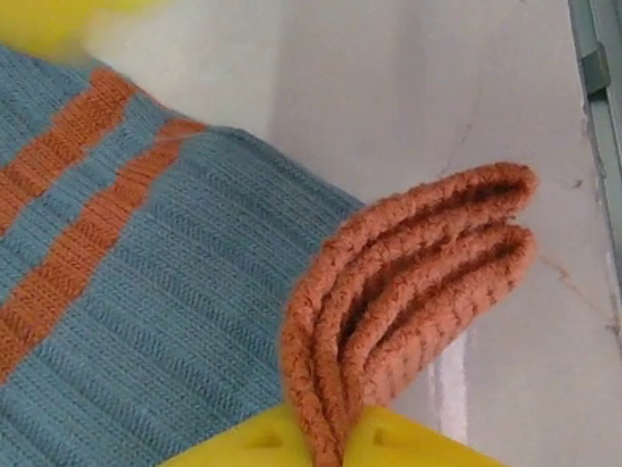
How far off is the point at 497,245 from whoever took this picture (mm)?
111
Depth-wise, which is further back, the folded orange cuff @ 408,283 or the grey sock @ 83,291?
grey sock
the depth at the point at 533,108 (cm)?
17.6
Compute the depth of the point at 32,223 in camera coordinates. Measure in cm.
12.9
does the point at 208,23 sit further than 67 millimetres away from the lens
Yes.
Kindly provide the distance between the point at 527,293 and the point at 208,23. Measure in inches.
4.3
